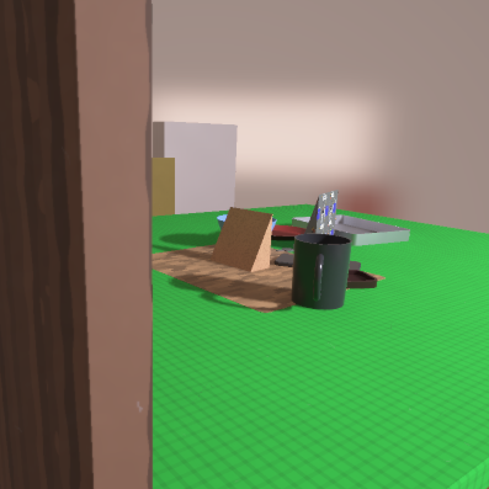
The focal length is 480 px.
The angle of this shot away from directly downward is 78 degrees.
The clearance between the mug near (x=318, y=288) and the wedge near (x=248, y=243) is 0.137 m.
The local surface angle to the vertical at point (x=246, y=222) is 27 degrees.
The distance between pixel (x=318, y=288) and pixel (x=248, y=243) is 0.276 m.
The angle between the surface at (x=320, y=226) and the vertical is 0 degrees.
